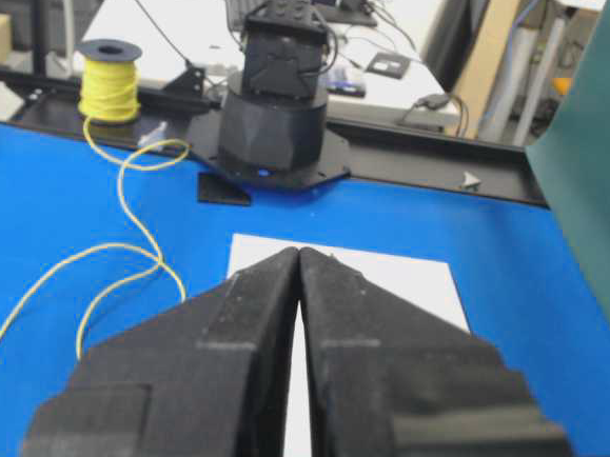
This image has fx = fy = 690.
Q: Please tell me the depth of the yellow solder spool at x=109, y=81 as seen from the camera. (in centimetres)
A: 80.2
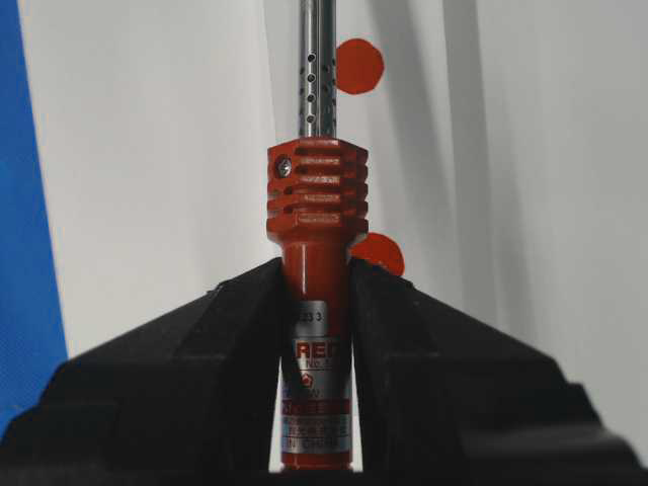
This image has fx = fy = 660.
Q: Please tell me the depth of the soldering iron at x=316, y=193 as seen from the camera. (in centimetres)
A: 14.6
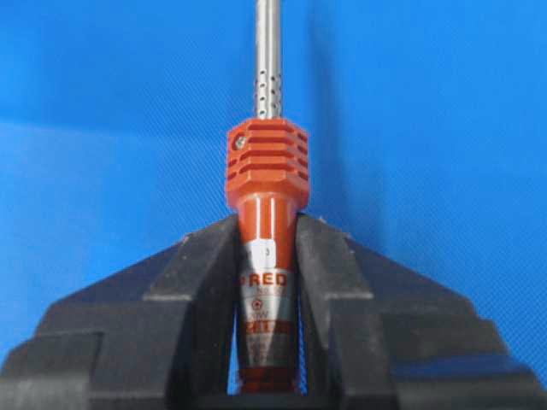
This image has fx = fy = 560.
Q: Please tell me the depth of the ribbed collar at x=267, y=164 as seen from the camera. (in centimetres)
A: 14.6
